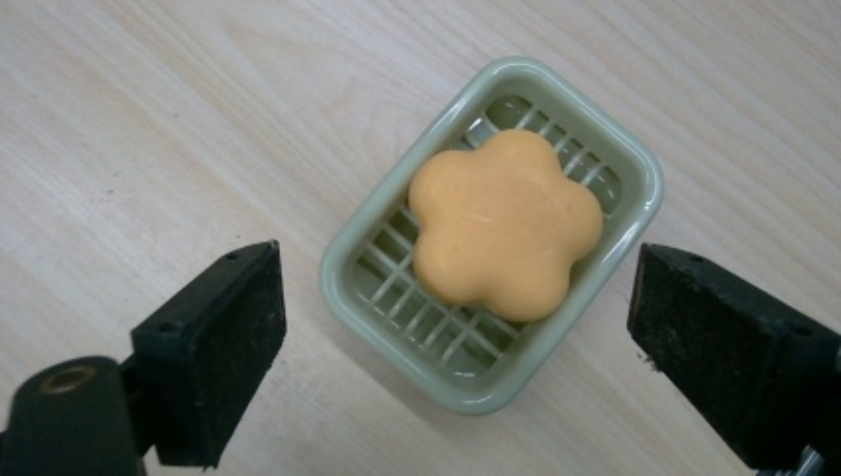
Q1. I'd like the real length of the pale green soap dish located at (471, 356), please.
A1. 11.9 cm

Q2. Let's figure out how wide the orange flower-shaped soap located at (508, 219) is.
A2. 5.7 cm

Q3. Does the pale green soap dish located at (471, 356) fit in 4 cm of space side to side? Return a boolean.
A3. False

Q4. The orange flower-shaped soap located at (508, 219) is how far from the camera?
A4. 13.5 cm

